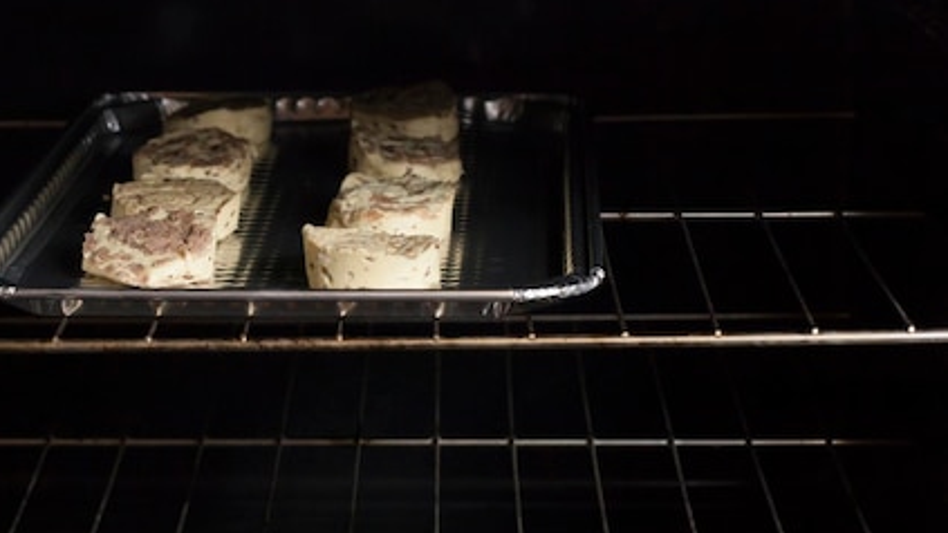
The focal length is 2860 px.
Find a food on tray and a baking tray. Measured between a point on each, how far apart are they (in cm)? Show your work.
Food on tray: at (370, 258), depth ≈ 111.6 cm
Baking tray: at (294, 191), depth ≈ 125.5 cm
Gap in the image plane ≈ 3.8 cm
Depth gap = 125.5 - 111.6 = 13.9 cm
Straight-line distance = √(gap in the image plane² + depth gap²) = √(3.8² + 13.9²) = 14.4 cm
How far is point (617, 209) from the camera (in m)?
1.322
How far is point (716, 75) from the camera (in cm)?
129.4
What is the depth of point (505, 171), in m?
1.256
